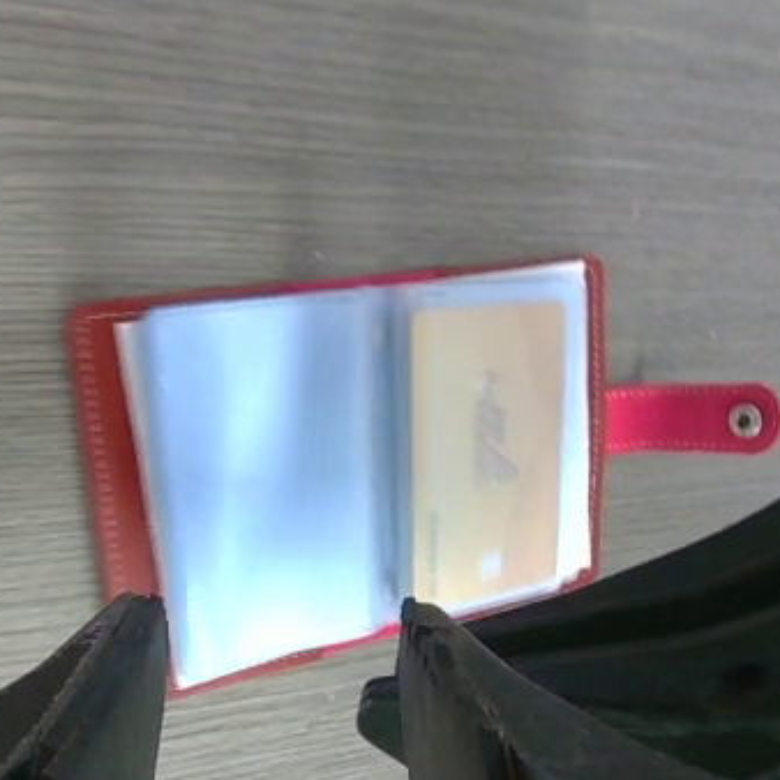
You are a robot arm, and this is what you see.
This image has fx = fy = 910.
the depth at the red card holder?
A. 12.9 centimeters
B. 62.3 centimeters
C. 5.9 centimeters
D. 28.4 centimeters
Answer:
D. 28.4 centimeters
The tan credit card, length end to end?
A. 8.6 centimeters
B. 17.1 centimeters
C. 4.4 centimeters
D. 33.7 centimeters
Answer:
A. 8.6 centimeters
